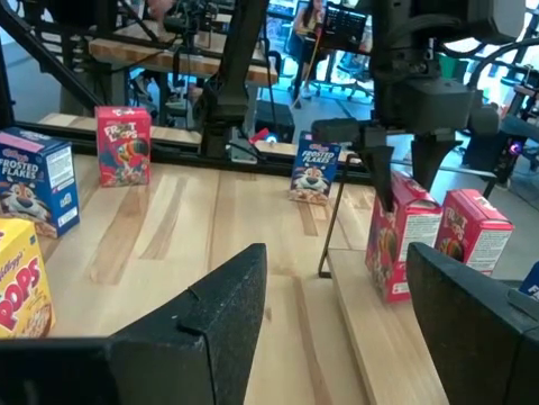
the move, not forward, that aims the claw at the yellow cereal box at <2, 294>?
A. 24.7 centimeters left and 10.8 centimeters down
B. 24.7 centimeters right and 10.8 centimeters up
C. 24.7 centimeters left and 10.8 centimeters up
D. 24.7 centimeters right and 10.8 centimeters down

A.

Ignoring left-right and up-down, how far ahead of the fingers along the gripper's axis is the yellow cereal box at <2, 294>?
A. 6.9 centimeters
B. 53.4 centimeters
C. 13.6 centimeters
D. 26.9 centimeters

C.

